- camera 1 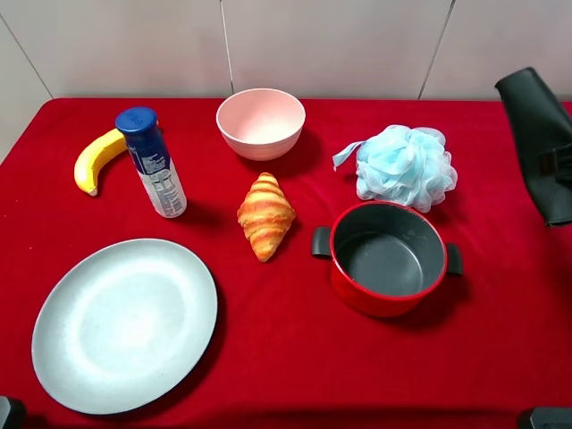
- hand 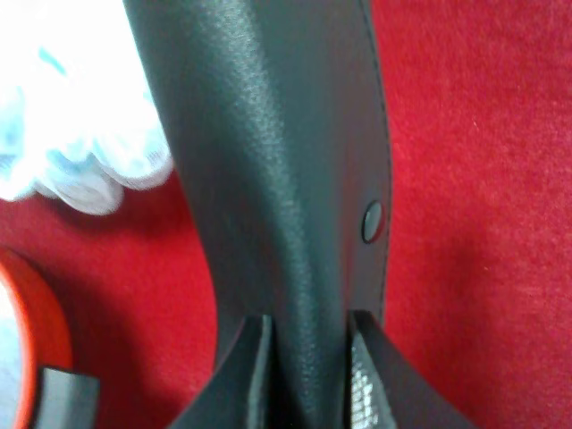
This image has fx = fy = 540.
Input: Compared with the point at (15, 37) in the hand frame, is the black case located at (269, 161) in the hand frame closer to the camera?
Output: yes
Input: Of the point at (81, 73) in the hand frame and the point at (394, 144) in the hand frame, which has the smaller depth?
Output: The point at (81, 73) in the hand frame is nearer the lens.
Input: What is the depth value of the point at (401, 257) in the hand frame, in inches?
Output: Somewhere near 12.2 inches.
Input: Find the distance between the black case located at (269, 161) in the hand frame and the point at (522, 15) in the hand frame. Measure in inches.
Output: roughly 12.7 inches
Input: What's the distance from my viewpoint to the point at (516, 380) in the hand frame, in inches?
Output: 11.9 inches.
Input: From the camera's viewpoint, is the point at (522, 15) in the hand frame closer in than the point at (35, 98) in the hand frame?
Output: no
